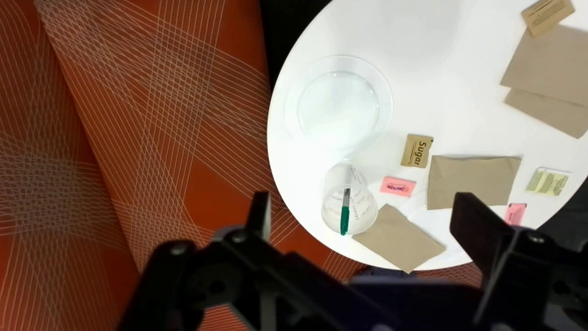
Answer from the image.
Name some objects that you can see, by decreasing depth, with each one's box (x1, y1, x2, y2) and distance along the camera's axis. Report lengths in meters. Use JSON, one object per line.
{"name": "orange patterned chair", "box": [0, 0, 363, 330], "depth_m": 0.893}
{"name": "brown paper napkin", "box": [352, 204, 445, 273], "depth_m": 0.697}
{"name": "pink sweetener packet", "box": [504, 203, 527, 226], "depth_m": 0.669}
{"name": "pink sweetener packet", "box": [380, 176, 416, 197], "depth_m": 0.650}
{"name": "yellow sweetener packet", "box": [526, 168, 570, 196], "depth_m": 0.635}
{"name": "brown paper napkin", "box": [427, 155, 521, 210], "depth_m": 0.634}
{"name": "brown sugar packet", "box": [401, 134, 433, 168], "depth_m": 0.619}
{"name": "clear plastic cup", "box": [322, 163, 378, 235], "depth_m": 0.601}
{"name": "green marker", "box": [340, 188, 351, 235], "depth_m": 0.559}
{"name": "brown paper napkin", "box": [501, 25, 588, 138], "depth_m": 0.542}

